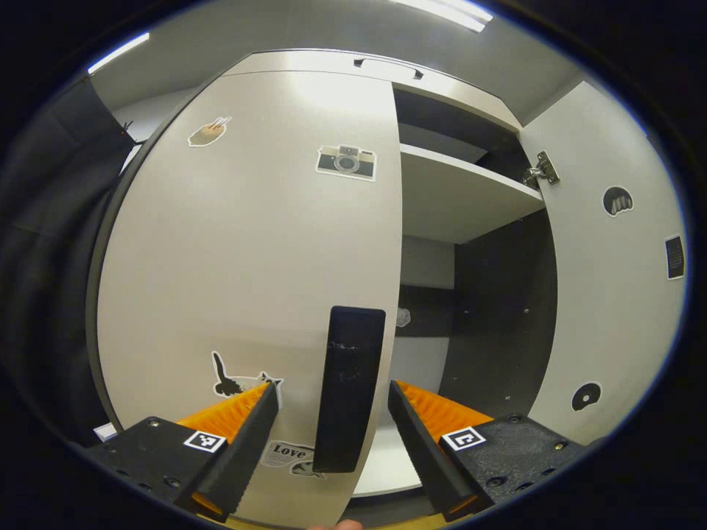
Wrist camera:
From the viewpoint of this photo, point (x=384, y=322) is 13.1 centimeters away.
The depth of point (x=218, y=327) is 13.7 centimeters.
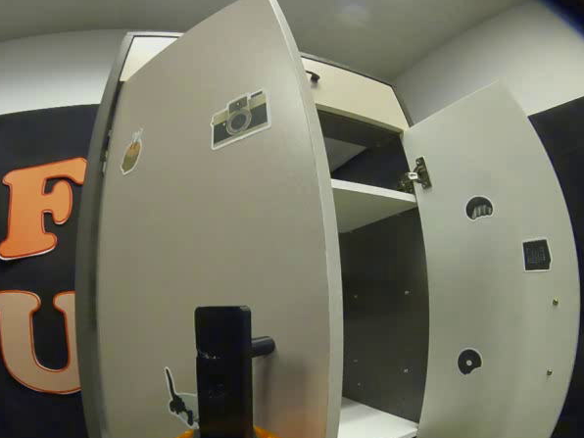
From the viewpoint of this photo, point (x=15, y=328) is 30.5 centimeters away.
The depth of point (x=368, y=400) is 31.3 centimeters.
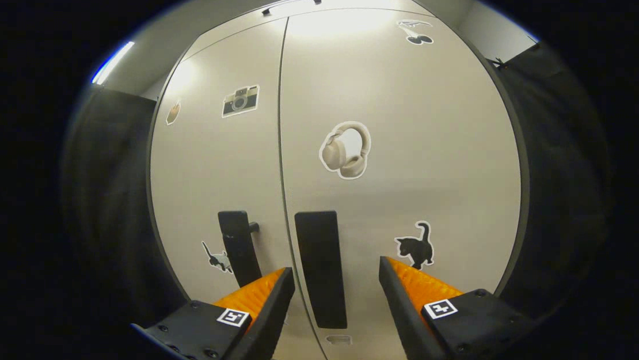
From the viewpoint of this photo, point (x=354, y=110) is 14.6 centimeters away.
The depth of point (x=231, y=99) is 17.1 centimeters.
